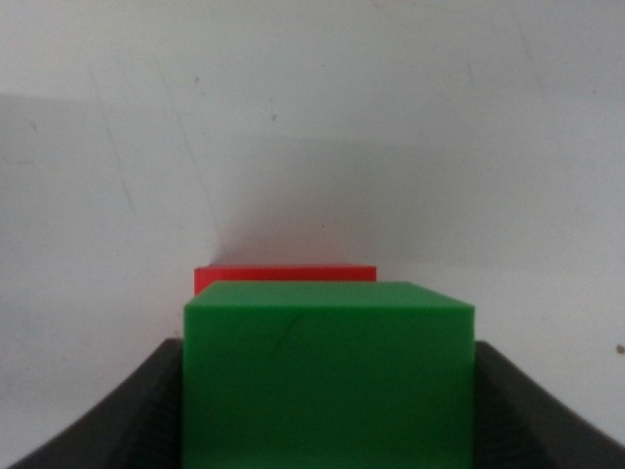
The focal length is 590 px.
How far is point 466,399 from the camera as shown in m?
0.107

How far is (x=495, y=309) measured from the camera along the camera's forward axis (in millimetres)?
213

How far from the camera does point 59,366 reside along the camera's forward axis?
0.629 ft

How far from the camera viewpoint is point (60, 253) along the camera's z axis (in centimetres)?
19.4

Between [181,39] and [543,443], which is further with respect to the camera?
[181,39]

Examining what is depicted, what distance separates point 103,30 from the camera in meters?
0.202

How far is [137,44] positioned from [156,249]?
0.072m

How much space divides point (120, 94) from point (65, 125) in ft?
0.070

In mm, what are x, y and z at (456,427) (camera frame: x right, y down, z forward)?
(26, 35, 108)

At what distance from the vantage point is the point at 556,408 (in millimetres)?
92

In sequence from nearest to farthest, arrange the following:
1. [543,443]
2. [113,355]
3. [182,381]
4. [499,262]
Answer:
[543,443], [182,381], [113,355], [499,262]

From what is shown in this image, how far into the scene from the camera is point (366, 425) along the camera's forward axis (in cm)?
10.6

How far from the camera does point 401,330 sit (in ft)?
0.354

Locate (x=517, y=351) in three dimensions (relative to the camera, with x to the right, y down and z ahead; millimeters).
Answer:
(72, 41, 213)

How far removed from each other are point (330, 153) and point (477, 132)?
54 mm

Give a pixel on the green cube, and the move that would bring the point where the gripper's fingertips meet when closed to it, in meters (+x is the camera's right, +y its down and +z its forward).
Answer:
[327, 375], offset (0.002, -0.007, -0.013)

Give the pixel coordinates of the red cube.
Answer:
(284, 275)

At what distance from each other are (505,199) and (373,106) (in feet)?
0.192
